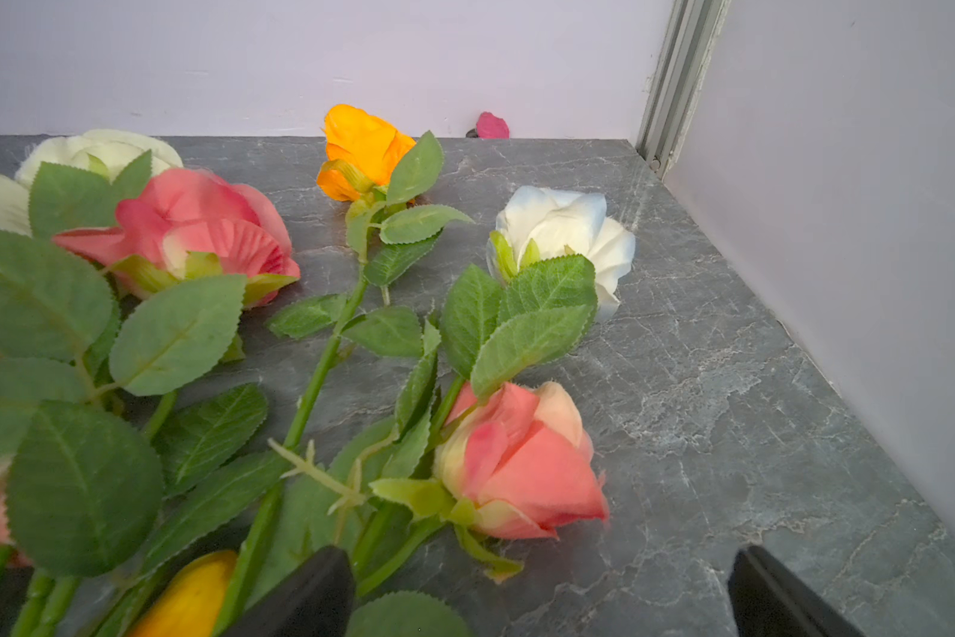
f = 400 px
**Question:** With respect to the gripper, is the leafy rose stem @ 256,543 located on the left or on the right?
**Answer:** left

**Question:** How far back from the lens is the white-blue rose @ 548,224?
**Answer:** ~20 cm

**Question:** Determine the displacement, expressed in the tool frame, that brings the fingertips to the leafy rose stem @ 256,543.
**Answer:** left 9 cm, down 2 cm and forward 2 cm

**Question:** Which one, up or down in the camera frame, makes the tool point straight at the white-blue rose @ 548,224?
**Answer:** up

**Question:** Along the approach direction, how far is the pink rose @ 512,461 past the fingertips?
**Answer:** ~4 cm

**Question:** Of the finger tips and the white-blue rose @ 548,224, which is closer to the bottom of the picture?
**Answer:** the finger tips

